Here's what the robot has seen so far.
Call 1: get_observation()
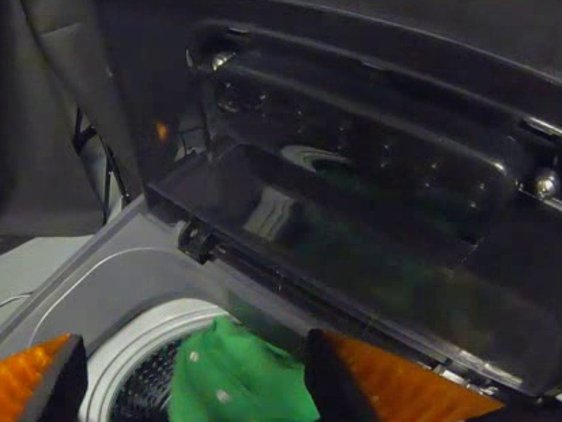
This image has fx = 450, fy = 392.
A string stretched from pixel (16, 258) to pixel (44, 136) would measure 362 mm.
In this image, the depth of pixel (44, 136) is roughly 973 mm.
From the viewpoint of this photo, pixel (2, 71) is 782 mm away.
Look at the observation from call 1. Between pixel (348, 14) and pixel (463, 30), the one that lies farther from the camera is pixel (463, 30).
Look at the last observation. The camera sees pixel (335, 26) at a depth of 161 mm.
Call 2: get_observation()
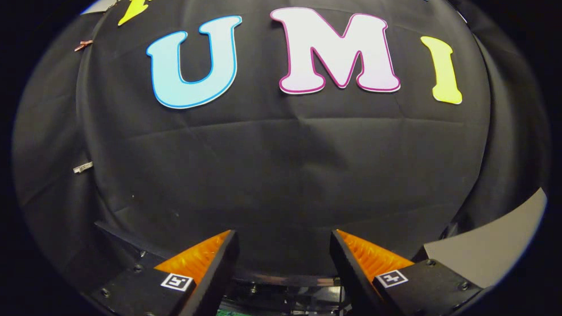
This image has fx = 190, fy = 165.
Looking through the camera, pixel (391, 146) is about 482 mm away.
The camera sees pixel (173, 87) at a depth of 445 mm.
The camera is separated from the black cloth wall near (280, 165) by 514 mm.
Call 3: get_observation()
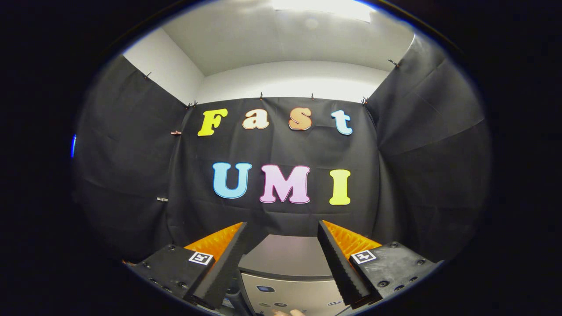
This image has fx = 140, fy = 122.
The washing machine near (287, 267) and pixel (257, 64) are 3115 mm apart.
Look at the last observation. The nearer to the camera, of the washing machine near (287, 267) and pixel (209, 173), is the washing machine near (287, 267).
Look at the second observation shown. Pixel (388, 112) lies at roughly 452 mm from the camera.
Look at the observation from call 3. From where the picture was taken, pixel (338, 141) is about 1081 mm away.
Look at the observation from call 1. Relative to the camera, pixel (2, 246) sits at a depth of 981 mm.
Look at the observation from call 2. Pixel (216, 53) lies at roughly 415 mm from the camera.
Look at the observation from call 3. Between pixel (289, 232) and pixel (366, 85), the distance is 2502 mm.
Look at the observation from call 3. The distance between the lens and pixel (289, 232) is 890 mm.
